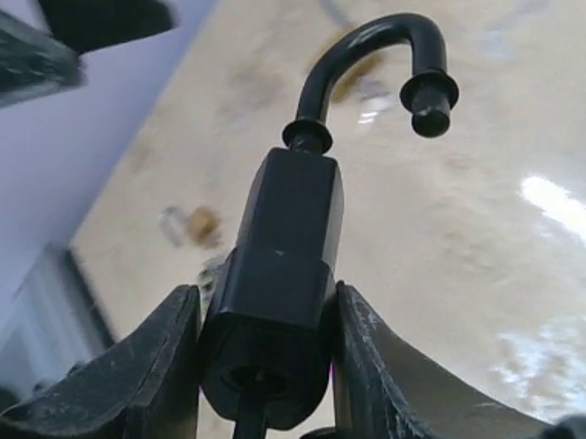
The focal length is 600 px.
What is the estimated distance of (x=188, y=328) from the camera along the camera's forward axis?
11.5 centimetres

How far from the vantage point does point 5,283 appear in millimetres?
756

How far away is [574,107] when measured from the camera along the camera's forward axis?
14.67 inches

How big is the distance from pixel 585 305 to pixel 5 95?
30.9 centimetres

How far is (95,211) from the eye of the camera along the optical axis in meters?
0.72

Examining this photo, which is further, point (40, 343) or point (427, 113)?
point (40, 343)

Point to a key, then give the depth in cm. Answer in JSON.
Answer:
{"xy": [274, 283], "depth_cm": 12.6}

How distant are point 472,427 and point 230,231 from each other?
0.49m

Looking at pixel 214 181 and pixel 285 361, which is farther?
pixel 214 181

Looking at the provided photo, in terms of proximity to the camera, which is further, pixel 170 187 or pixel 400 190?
pixel 170 187

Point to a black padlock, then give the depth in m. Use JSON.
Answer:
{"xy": [285, 251], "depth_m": 0.132}

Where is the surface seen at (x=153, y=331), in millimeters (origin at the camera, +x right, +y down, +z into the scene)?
(-25, 20, 107)

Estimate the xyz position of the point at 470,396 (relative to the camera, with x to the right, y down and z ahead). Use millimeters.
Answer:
(23, 24, 80)

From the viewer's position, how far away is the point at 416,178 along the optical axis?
1.423 feet

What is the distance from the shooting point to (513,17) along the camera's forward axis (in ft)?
1.37

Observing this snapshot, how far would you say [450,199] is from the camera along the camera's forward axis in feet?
1.35

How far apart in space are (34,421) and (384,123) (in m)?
0.42

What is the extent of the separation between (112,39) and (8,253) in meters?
0.53

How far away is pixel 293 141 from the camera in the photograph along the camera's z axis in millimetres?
163
